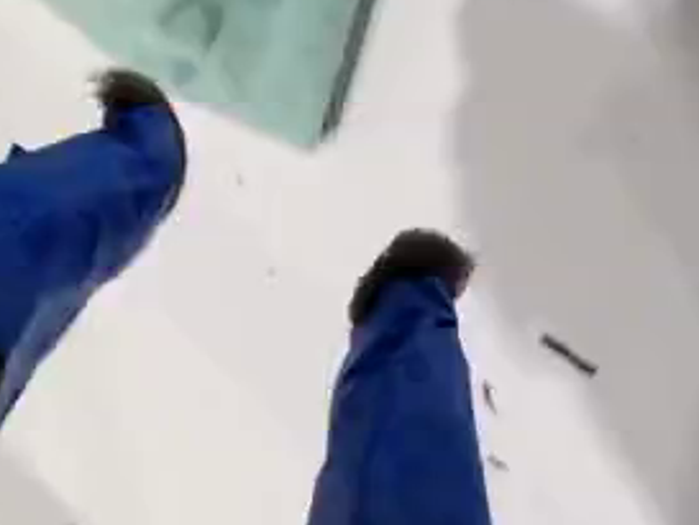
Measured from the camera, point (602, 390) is 27.5 cm away.
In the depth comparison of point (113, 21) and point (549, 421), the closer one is point (549, 421).
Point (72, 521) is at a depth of 38.0 cm.
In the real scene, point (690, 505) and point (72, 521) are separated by 19.7 cm, point to point.
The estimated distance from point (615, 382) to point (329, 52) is 10.3 cm.
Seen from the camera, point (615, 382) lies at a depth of 27.3 cm.
